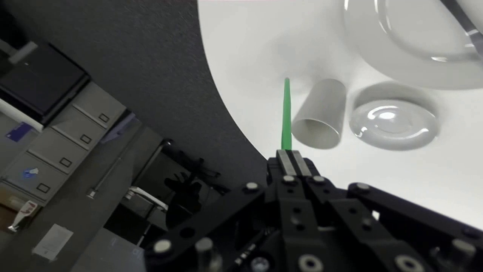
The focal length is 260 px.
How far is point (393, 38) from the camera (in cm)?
35.2
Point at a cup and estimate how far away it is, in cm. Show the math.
Location: (311, 131)
Edge pixels: (312, 147), (326, 79)
Size in pixels = √((326 - 312)² + (147 - 79)²) = 69 px
True size ≈ 12.6 cm
Distance = focal length · true size / size in pixels = 260 · 12.6 / 69 = 47.5 cm
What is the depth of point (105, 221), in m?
2.92
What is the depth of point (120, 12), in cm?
173.2
